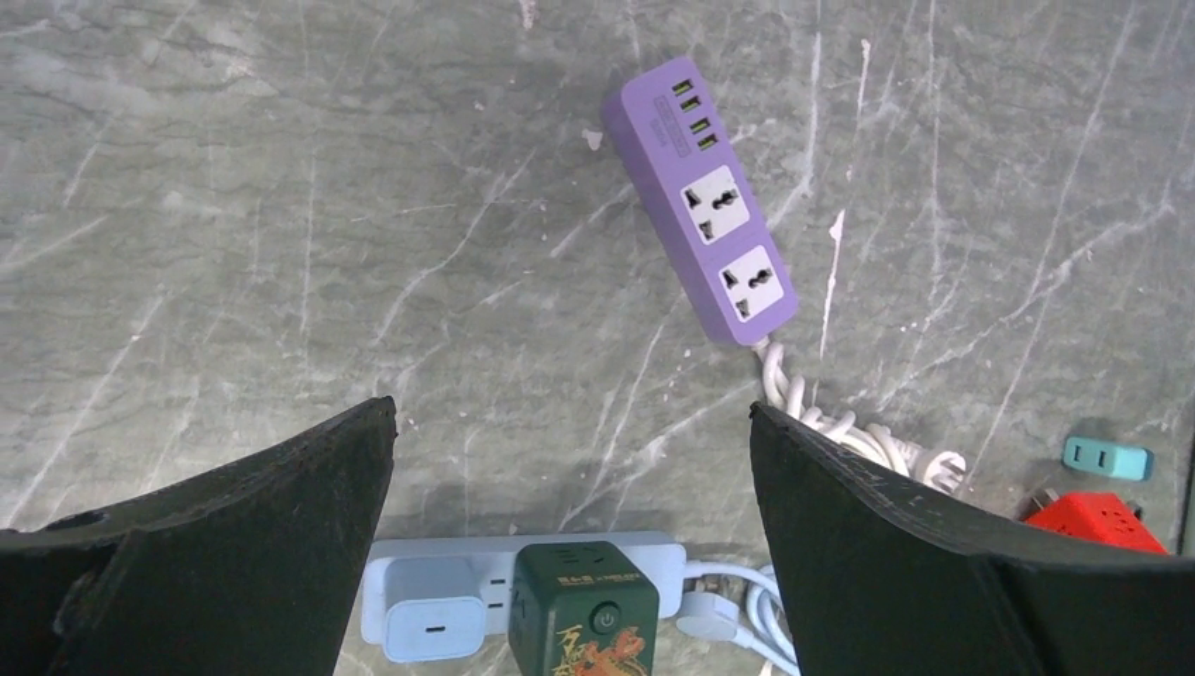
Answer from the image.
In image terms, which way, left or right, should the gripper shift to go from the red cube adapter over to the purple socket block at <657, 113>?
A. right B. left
B.
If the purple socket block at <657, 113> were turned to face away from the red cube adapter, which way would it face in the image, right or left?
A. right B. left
B.
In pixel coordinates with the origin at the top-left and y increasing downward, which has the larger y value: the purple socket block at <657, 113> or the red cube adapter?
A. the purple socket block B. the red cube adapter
B.
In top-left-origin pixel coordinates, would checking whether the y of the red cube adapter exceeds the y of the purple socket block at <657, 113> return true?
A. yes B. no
A.
